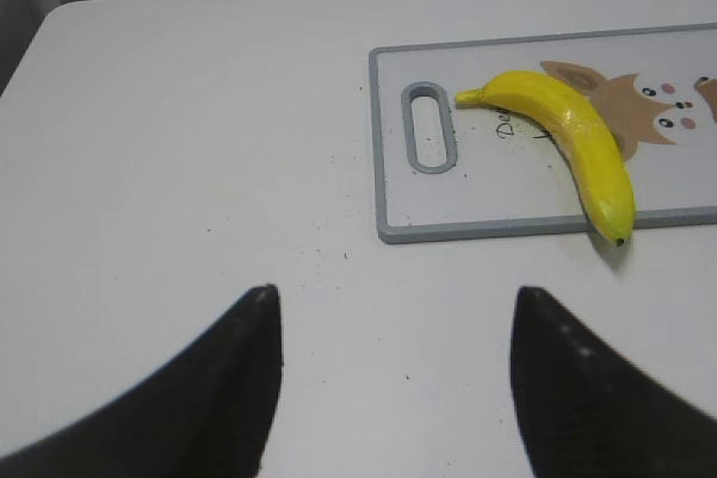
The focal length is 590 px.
**What's the sideways correction so the jaws line up with the banana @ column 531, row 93, in meters? Use a full sentence.**
Relative to the jaws, the side-to-side position of the banana is 0.118m right.

**What's the forward offset of the banana from the fingertips along the tool axis, in meters? Use a full sentence.**
Along the gripper's pointing direction, the banana lies ahead of the fingertips by 0.375m.

